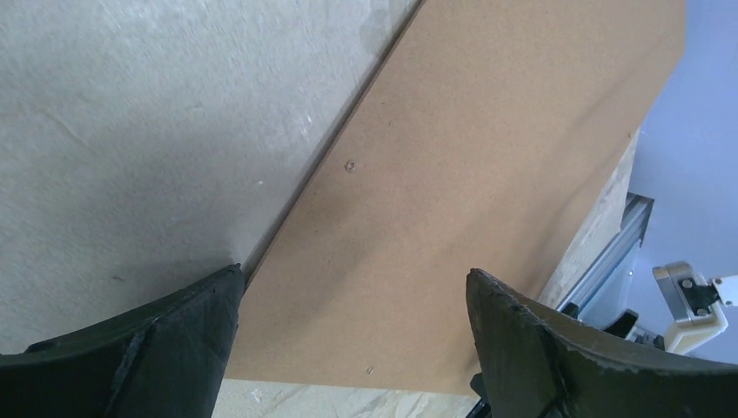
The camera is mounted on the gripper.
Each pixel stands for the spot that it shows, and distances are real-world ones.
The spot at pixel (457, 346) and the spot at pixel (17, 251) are 10.6 in apart.
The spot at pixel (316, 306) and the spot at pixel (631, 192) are 21.2 in apart.
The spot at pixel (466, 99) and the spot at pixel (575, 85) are 4.7 in apart.
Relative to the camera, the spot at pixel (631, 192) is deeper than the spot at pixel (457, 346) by 9.4 in.
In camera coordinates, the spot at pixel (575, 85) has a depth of 10.2 in.
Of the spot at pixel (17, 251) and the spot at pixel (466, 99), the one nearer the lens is the spot at pixel (17, 251).
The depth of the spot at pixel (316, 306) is 7.0 in.
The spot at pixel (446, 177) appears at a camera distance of 8.0 in.
